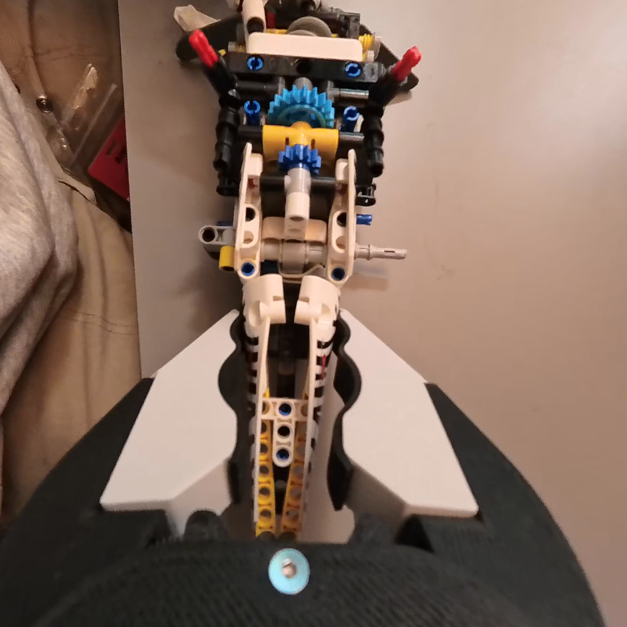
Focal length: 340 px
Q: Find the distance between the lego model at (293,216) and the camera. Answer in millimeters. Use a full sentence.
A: From where the picture was taken, the lego model at (293,216) is about 109 mm away.
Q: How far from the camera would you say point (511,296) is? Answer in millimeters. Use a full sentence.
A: Seen from the camera, point (511,296) lies at a depth of 183 mm.
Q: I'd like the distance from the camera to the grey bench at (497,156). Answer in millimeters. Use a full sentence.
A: From where the picture was taken, the grey bench at (497,156) is about 191 mm away.
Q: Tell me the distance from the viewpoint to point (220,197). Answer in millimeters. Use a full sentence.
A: Relative to the camera, point (220,197) sits at a depth of 166 mm.
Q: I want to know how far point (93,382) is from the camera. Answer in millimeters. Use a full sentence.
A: The distance between the lens and point (93,382) is 219 mm.
